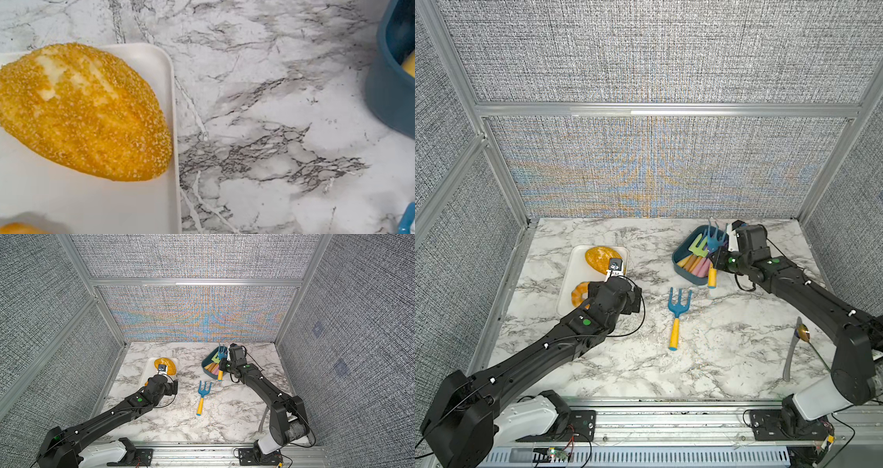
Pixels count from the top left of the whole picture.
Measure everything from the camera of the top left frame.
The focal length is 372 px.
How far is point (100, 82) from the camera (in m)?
0.276
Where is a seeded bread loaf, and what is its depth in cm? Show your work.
Location: (80, 112)
Edges: (65, 167), (105, 51)
Size in pixels = sqrt((105 - 65)^2 + (167 - 51)^2) = 123 px
Physical size ≈ 9.0 cm
Distance from the camera = focal length * physical size / size in pixels = 372 * 9.0 / 123 = 27.2 cm
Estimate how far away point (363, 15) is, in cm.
38.7
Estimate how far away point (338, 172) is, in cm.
30.0
